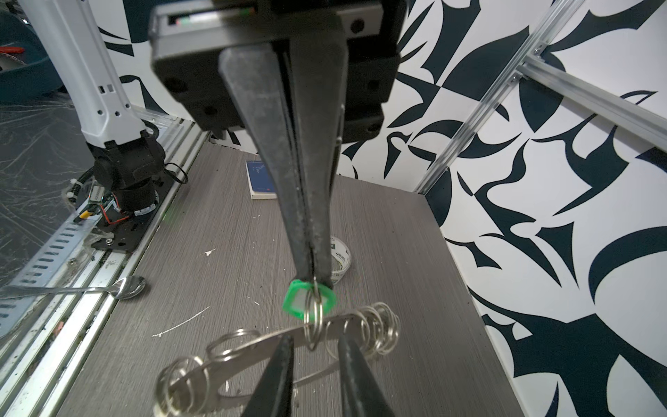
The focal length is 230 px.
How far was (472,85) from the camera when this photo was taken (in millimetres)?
622

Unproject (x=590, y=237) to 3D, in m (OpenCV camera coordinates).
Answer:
(0.485, 0.043, 0.416)

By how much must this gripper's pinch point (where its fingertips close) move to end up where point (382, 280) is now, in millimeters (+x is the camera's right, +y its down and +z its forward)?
(142, 95, 425)

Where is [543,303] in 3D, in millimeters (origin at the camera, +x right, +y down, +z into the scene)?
(445, 171, 460)

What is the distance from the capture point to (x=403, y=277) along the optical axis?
543 mm

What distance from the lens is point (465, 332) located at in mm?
500

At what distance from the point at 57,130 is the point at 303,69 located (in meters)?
0.716

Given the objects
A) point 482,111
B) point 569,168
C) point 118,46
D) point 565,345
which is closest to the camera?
point 565,345

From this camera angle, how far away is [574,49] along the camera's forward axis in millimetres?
486

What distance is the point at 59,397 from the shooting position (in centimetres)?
27.1

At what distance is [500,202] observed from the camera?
58.0cm

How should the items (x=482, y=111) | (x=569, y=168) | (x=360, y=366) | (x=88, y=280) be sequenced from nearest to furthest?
(x=360, y=366) < (x=88, y=280) < (x=569, y=168) < (x=482, y=111)

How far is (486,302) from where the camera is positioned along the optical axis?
56.5cm

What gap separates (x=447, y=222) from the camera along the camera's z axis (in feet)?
2.370

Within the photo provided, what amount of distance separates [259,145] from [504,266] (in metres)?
0.662

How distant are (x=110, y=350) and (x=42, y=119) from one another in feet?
1.747

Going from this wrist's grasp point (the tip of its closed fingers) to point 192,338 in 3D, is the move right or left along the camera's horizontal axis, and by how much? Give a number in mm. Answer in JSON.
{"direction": "left", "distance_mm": 187}

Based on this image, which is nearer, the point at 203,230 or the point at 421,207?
the point at 203,230

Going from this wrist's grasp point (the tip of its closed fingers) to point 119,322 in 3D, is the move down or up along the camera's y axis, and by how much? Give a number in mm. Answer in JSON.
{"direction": "down", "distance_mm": 99}

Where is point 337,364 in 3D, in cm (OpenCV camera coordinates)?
(2.9, 22.9, 37.2)

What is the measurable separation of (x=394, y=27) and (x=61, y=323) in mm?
487

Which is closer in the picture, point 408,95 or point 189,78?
point 189,78

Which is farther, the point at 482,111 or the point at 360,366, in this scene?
the point at 482,111

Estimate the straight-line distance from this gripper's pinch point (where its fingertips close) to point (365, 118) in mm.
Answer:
108

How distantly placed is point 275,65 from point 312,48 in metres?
0.014

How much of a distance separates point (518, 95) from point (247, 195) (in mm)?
708

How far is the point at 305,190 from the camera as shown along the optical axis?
0.082m
